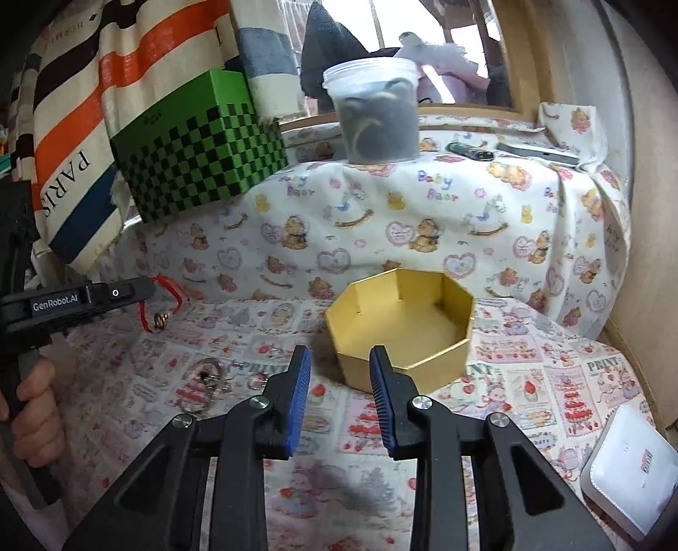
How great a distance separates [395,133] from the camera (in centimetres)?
20.5

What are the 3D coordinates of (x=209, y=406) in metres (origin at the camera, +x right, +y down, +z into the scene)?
(-0.116, 0.107, 0.193)

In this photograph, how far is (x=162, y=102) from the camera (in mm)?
165

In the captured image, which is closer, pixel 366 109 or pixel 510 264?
pixel 366 109

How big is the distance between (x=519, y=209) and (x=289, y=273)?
0.252 metres

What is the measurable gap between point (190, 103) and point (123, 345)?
33.5 centimetres

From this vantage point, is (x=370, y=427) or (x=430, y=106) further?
(x=430, y=106)

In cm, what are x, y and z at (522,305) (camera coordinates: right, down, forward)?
(20.2, 2.1, 23.6)

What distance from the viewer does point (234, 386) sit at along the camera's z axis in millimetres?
209

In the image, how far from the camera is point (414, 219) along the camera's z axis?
0.229 metres

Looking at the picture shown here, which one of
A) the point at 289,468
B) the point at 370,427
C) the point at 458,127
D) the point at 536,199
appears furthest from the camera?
the point at 458,127

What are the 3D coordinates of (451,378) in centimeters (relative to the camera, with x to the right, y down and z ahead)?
(8.3, 6.9, 17.2)

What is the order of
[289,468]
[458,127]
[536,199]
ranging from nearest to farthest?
[289,468] → [536,199] → [458,127]

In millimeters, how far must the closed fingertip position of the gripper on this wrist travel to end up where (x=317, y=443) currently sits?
78

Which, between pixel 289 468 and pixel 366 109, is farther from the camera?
pixel 366 109

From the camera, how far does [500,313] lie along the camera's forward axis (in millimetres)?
235

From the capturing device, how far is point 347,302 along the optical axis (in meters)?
0.244

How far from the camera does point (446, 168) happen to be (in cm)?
19.6

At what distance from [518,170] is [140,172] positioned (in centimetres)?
39.8

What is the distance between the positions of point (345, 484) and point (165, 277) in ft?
1.212

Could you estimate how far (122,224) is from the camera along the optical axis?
289mm

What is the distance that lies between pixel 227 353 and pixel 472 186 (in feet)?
0.934

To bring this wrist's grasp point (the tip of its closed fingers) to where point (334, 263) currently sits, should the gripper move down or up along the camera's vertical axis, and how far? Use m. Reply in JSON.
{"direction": "up", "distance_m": 0.060}

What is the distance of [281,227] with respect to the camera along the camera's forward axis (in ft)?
0.845

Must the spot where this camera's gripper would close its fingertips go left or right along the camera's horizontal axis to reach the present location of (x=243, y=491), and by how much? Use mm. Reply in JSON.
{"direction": "left", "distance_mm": 23}

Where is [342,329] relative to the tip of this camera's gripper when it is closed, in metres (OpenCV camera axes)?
(0.002, 0.004, 0.112)

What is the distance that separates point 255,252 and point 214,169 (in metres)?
0.108
